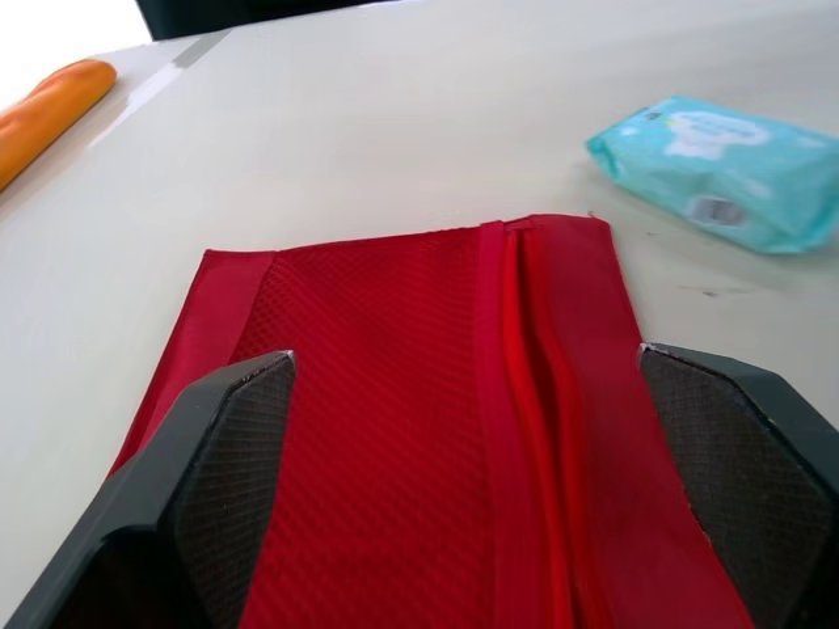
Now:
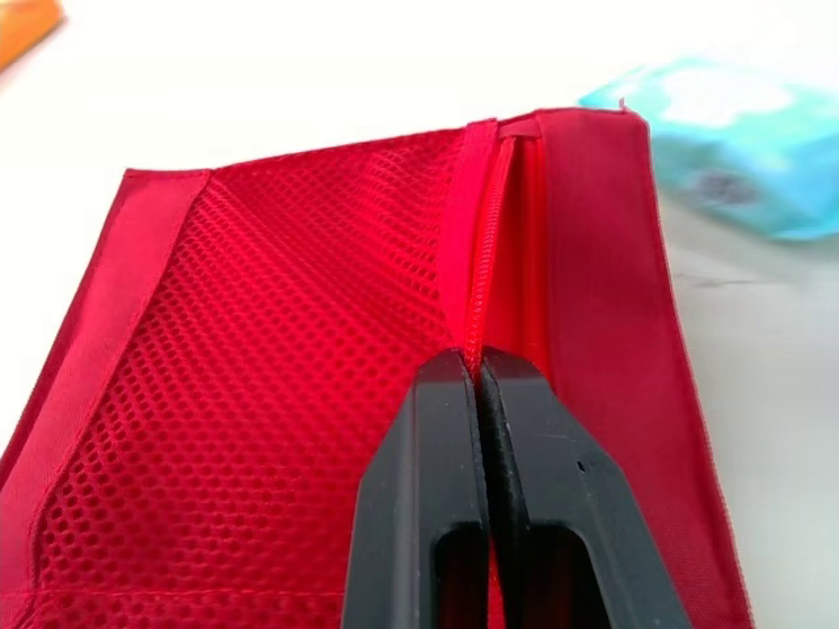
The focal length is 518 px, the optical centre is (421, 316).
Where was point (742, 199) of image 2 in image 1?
[731, 221]
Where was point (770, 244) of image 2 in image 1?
[761, 258]
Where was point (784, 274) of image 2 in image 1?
[774, 283]
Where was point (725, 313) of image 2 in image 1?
[724, 317]
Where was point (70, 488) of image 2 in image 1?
hidden
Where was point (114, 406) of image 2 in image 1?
hidden
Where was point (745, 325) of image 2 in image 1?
[741, 326]
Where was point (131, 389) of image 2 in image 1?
hidden
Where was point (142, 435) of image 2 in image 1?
hidden
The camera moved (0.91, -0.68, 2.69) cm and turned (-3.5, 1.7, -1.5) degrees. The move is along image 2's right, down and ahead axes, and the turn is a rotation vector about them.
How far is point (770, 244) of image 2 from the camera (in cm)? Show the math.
In image 1: (761, 258)
Lens distortion: small
Corrected for the turn = (761, 258) rotated by (3.5, -1.7, 1.5) degrees = (744, 236)
Disparity in x = 744 - 770 = -26 px
Pixels from centre = 744 - 421 = 323 px
Depth = (focal length * move right - pixels from centre * move ahead) / disparity = (518 * 0.91 - 323 * 2.69) / (-26) = (471.38 - 868.87) / (-26) = -397.49 / (-26) = 15.3 cm
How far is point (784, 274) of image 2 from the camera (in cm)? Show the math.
In image 1: (774, 283)
Lens distortion: small
Corrected for the turn = (774, 283) rotated by (3.5, -1.7, 1.5) degrees = (755, 261)
Disparity in x = 755 - 784 = -29 px
Pixels from centre = 755 - 421 = 334 px
Depth = (focal length * move right - pixels from centre * move ahead) / disparity = (518 * 0.91 - 334 * 2.69) / (-29) = (471.38 - 898.46) / (-29) = -427.08 / (-29) = 14.7 cm
